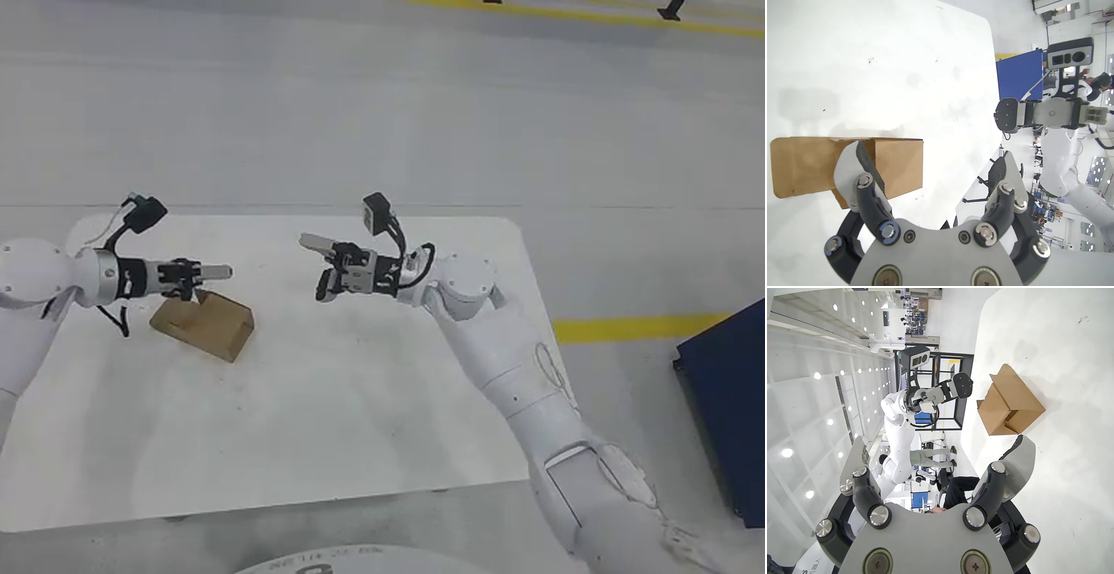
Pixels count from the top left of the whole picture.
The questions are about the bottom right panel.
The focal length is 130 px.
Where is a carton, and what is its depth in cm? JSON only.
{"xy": [1010, 404], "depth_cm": 22.4}
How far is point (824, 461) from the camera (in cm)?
379.0
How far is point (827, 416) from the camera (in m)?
3.891
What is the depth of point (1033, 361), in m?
0.250
